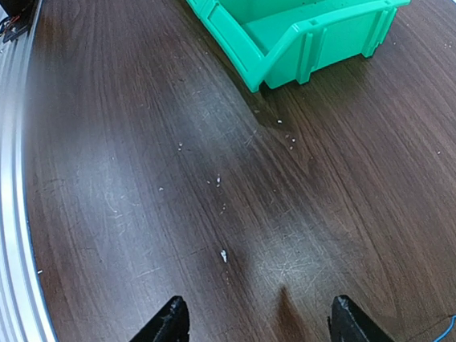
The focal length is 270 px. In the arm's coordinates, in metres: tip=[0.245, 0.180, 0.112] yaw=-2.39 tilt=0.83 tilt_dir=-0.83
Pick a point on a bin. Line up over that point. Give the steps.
Bin: at (318, 26)
Where the gripper would land: (259, 297)
Gap right in the picture ≈ 0.048 m
Gap up in the picture ≈ 0.183 m
Picture right, in the arm's axes = (cos(yaw), sin(yaw)) = (cos(-2.39), sin(-2.39)) = (-0.731, -0.683)
Picture up, in the arm's axes = (-sin(yaw), cos(yaw)) = (0.683, -0.731)
Move = gap right * picture right + gap up * picture up = 0.048 * (-0.731, -0.683) + 0.183 * (0.683, -0.731) = (0.090, -0.167) m
Target = tip + move = (0.245, 0.180) + (0.090, -0.167) = (0.335, 0.013) m
Length of the move = sqrt(0.090^2 + (-0.167)^2) = 0.190 m
Lined up already (within 0.02 m)? 0.190 >= 0.02, so no
